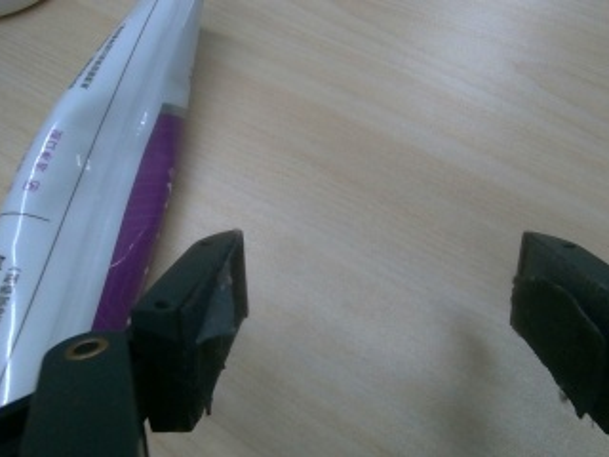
ok so pixel (568, 61) and the toothpaste tube @ (82, 191), which one is further away from the camera in this shot
Reply in plain English.
Seen from the camera, of pixel (568, 61) and the toothpaste tube @ (82, 191) the further one is pixel (568, 61).
Find the distance between pixel (35, 339) and the camera. Measure in cm. Roughly is fine. Reply in plain English.
The depth at pixel (35, 339) is 10 centimeters.
between pixel (569, 117) and pixel (130, 136) which is further from camera
Reply in plain English.
Of pixel (569, 117) and pixel (130, 136), the one with the larger depth is pixel (569, 117).
Can you see whether pixel (284, 357) or pixel (236, 197) is farther from the camera? Reply in plain English.
Of pixel (284, 357) and pixel (236, 197), the more distant from the viewpoint is pixel (236, 197).
Compute the depth of pixel (46, 185) in camera coordinates. Measure in cm. Roughly is fine. Reply in plain English.
The camera's distance to pixel (46, 185) comes out to 11 centimeters.
So how far is pixel (130, 136) from the toothpaste tube @ (82, 191) (cm)? Roughly is fine. Reply in plain English.
The distance separating pixel (130, 136) and the toothpaste tube @ (82, 191) is roughly 2 centimeters.
